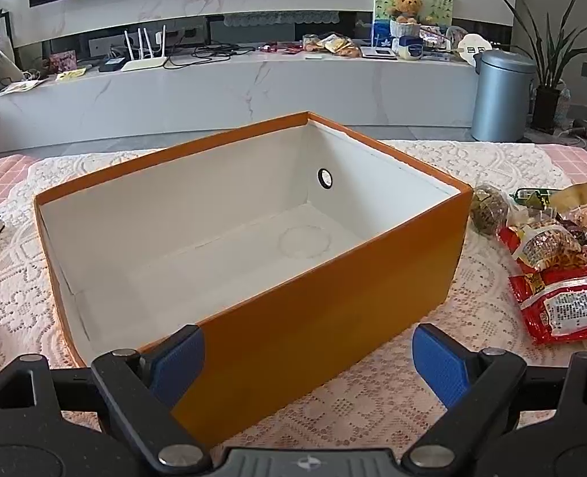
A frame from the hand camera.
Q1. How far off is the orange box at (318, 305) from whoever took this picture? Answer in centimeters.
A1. Approximately 25 centimeters

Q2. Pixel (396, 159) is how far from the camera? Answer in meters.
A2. Approximately 0.37 meters

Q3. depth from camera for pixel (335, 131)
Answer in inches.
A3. Approximately 17 inches

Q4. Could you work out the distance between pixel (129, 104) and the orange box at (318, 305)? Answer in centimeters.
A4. Approximately 181 centimeters

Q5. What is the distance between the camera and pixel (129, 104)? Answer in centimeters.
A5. Approximately 176 centimeters

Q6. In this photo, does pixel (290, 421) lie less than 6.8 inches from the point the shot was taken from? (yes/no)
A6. No

